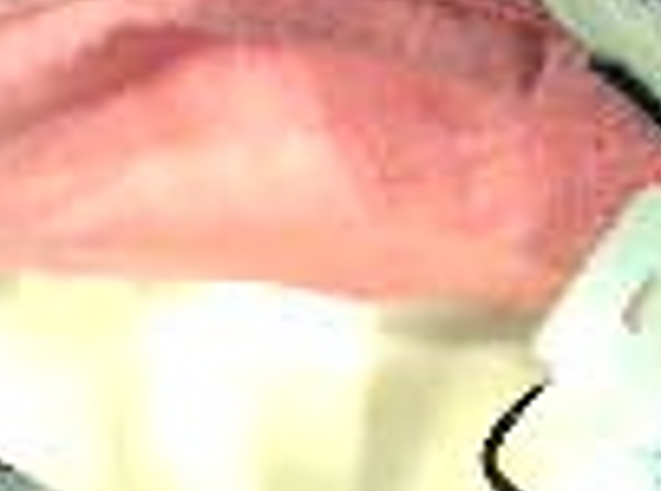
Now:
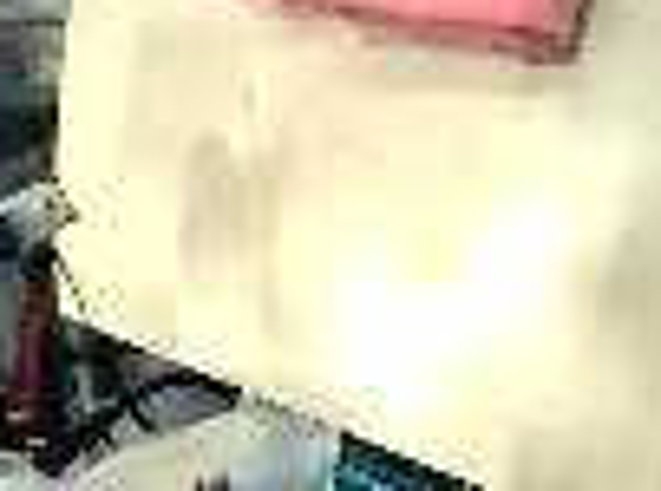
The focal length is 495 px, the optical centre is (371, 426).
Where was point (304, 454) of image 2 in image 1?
out of view
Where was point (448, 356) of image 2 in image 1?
[178, 448]
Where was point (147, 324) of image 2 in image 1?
out of view
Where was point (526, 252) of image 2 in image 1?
[227, 340]
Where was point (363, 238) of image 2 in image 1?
[91, 329]
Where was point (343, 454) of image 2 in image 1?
out of view
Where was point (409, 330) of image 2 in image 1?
[141, 421]
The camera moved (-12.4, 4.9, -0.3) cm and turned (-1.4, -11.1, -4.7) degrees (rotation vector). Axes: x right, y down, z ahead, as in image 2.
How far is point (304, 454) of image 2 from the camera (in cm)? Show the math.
In image 1: out of view, so can't triangulate
Estimated depth ≈ 48.8 cm
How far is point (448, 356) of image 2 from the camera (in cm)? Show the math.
In image 1: (178, 448)
Lens distortion: too large to triangulate
Estimated depth ≈ 35.6 cm
